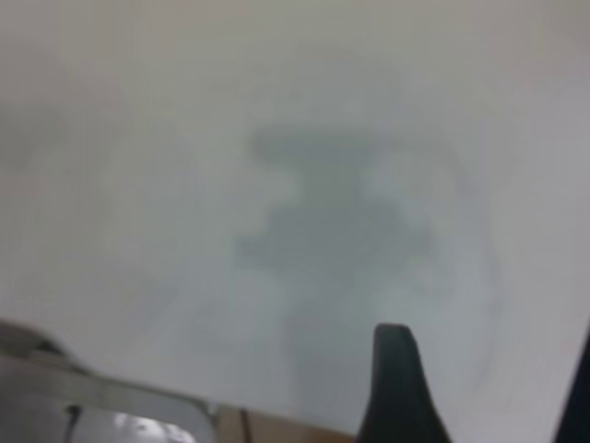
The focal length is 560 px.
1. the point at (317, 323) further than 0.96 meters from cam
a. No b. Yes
a
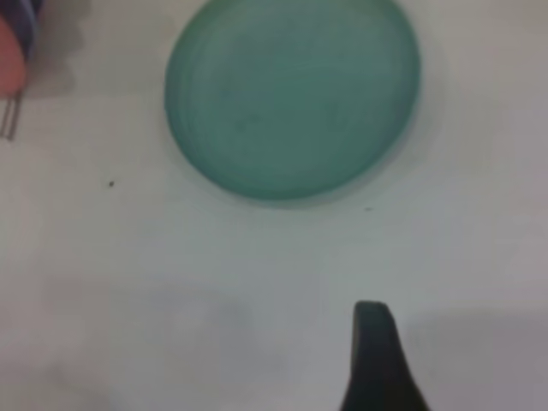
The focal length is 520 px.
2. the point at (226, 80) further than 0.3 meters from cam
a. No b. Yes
b
